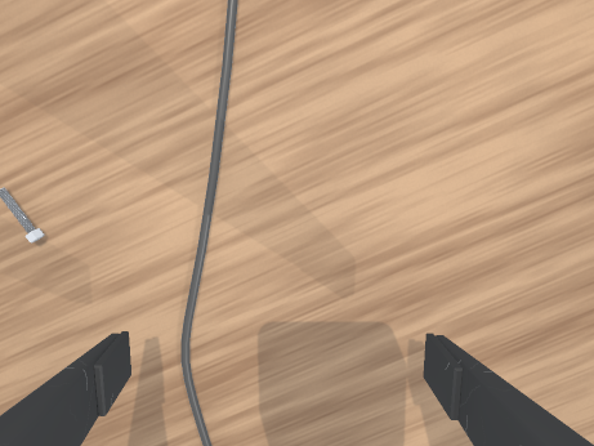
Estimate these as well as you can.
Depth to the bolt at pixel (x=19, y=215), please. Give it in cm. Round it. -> ~12 centimetres.
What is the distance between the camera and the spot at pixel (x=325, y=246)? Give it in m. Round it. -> ~0.13 metres.
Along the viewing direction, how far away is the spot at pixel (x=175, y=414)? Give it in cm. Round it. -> ~14 centimetres.
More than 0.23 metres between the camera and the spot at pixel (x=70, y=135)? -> No.
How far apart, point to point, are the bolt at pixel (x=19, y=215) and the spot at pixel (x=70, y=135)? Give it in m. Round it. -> ~0.03 metres.
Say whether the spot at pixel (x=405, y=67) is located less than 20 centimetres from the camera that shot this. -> Yes.
